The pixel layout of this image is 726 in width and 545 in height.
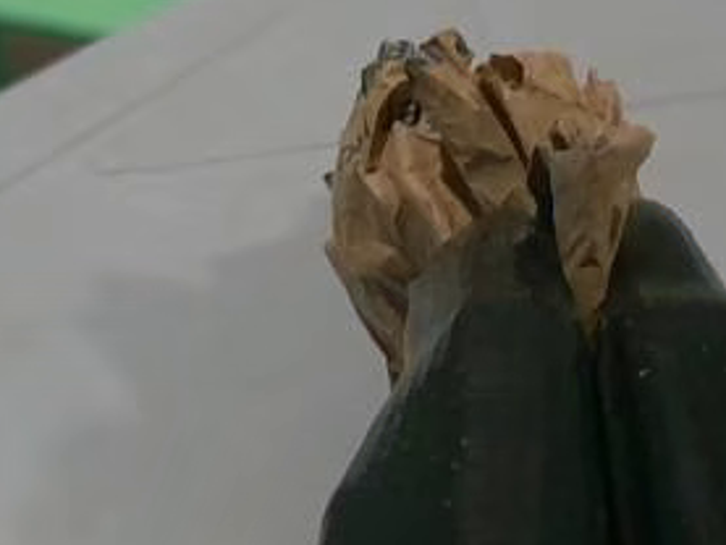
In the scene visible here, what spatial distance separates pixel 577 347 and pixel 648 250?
18mm

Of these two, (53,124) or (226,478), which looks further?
(53,124)

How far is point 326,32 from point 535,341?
192 mm

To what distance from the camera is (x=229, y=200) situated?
8.07 inches

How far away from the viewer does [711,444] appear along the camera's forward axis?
63mm

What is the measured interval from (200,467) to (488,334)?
0.096 m

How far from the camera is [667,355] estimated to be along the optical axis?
0.069 meters

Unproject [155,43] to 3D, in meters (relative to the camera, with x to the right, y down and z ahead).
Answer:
(-0.047, -0.052, 0.245)

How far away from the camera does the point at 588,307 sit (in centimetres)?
8.5

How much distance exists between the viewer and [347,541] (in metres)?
0.066

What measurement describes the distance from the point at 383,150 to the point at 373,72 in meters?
0.011

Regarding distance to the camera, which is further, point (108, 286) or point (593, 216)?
point (108, 286)

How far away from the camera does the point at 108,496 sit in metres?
0.156

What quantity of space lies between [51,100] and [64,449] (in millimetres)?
92

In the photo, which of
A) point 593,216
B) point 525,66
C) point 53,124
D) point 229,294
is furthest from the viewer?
point 53,124

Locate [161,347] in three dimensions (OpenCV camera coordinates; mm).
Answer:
(-32, 12, 177)

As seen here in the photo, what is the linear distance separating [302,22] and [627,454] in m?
0.205

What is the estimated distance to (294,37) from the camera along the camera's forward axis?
25.0 cm

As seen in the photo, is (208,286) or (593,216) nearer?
(593,216)

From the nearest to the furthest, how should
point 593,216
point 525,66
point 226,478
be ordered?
point 593,216 < point 525,66 < point 226,478

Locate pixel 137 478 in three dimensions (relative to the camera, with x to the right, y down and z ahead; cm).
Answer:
(-3.2, 2.9, 15.8)

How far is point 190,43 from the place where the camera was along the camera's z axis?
246 millimetres

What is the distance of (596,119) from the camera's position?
4.50 inches
